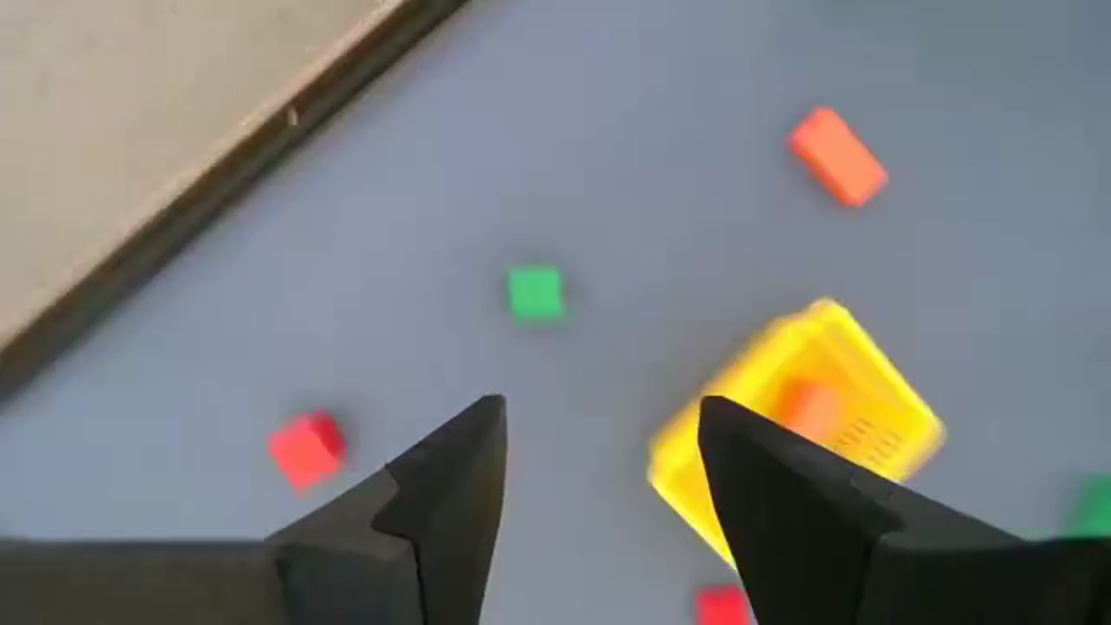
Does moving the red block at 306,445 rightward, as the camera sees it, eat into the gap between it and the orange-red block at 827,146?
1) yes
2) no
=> 1
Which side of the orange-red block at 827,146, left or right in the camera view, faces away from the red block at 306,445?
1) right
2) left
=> 1
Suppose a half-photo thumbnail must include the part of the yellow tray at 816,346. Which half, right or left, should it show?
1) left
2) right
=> 2
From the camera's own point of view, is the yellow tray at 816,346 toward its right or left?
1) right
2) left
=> 1
